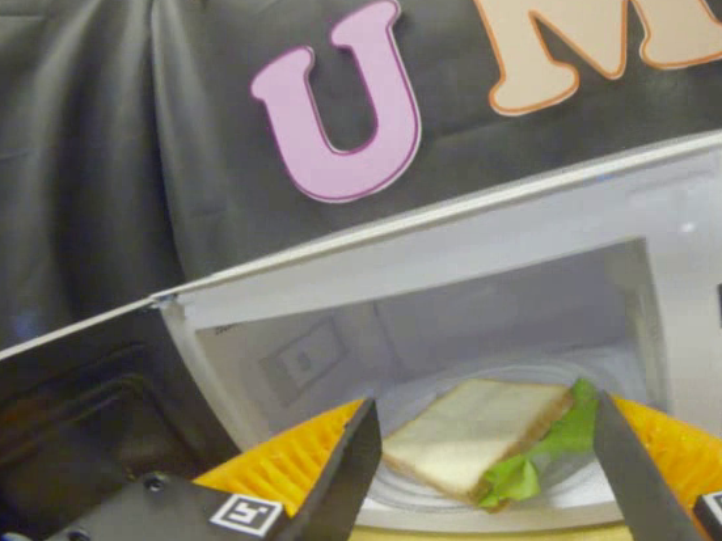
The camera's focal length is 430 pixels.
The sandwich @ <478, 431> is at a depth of 26.0 centimeters.
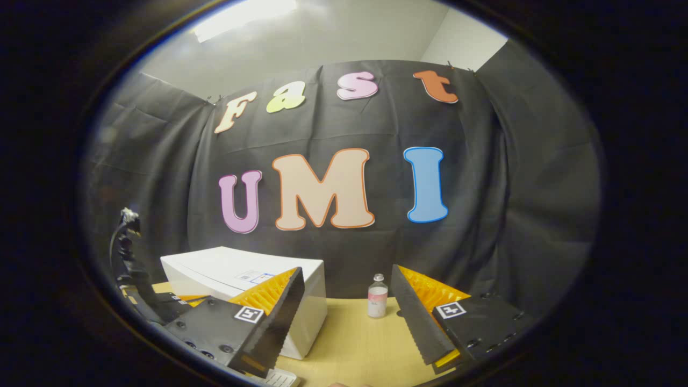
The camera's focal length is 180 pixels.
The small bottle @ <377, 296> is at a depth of 42.0 centimeters.
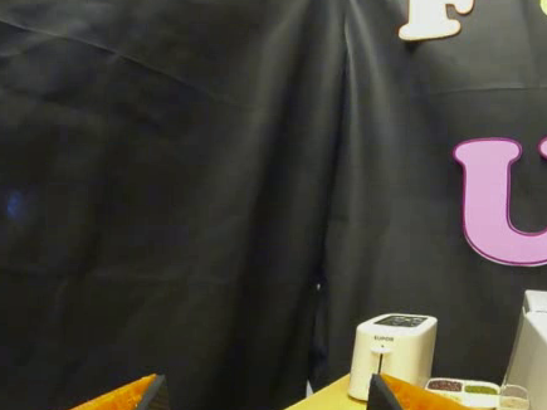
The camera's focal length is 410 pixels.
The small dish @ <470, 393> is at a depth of 60.8 centimeters.
